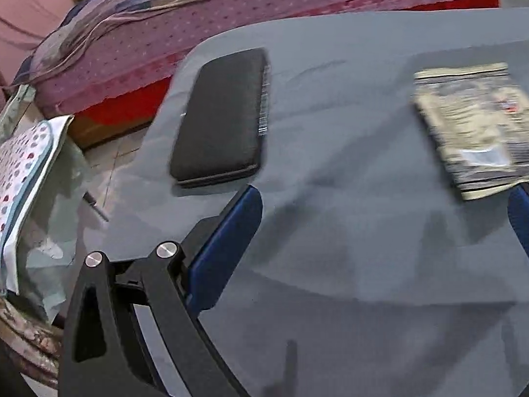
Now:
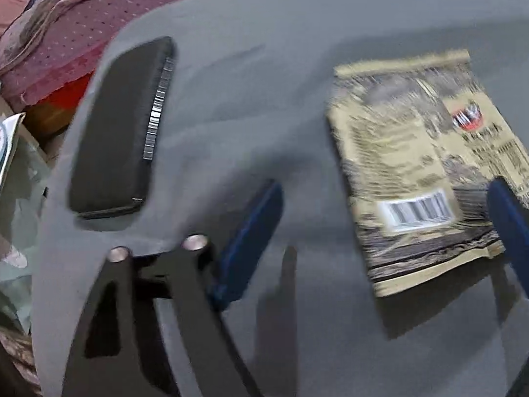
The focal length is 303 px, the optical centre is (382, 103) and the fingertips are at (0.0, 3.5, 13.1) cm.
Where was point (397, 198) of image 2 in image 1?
[470, 149]
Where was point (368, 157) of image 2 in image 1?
[447, 125]
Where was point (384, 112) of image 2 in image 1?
[453, 100]
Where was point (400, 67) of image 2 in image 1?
[460, 72]
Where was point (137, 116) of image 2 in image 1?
[244, 105]
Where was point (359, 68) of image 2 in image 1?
[432, 73]
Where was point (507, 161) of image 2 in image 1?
out of view
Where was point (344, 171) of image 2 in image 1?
[432, 133]
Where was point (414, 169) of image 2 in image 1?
[477, 133]
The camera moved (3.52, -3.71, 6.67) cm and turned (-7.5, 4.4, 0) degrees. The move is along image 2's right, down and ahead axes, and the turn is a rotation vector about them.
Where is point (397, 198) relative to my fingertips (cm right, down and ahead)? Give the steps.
Same point in image 1: (470, 149)
Lens distortion: small
Corrected for the turn = (470, 149) rotated by (7.5, -4.4, 0) degrees = (444, 108)
Disparity in y = 108 - 198 = -90 px
Pixels from centre = 108 - 103 = 5 px
Depth = (focal length * move down - pixels from centre * move ahead) / disparity = (303 * (-3.71) - 5 * 6.67) / (-90) = (-1124.13 - 33.35) / (-90) = -1157.48 / (-90) = 12.9 cm
Right of the camera: about 0.7 cm
Down from the camera: about 4.2 cm
From the fingertips = (right, down, depth) - fingertips = (0.7, 4.2, 12.9) - (0.0, 3.5, 13.1) = (0.7, 0.7, -0.2) cm
Between the fingers? yes
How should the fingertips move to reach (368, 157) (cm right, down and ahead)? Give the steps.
Same point in image 1: (447, 125)
Lens distortion: small
Corrected for the turn = (447, 125) rotated by (7.5, -4.4, 0) degrees = (423, 85)
Disparity in y = 85 - 157 = -72 px
Pixels from centre = 85 - 103 = -18 px
Depth = (focal length * move down - pixels from centre * move ahead) / disparity = (303 * (-3.71) - (-18) * 6.67) / (-72) = (-1124.13 - (-120.06)) / (-72) = -1004.07 / (-72) = 13.9 cm
Right of the camera = (x - centre x) * depth / focal length = (368 - 382) * 13.9 / 303 = -0.6 cm
Down from the camera = (y - centre y) * depth / focal length = (157 - 103) * 13.9 / 303 = 2.5 cm
From the fingertips = (right, down, depth) - fingertips = (-0.6, 2.5, 13.9) - (0.0, 3.5, 13.1) = (-0.6, -1.0, 0.8) cm
Between the fingers? maybe
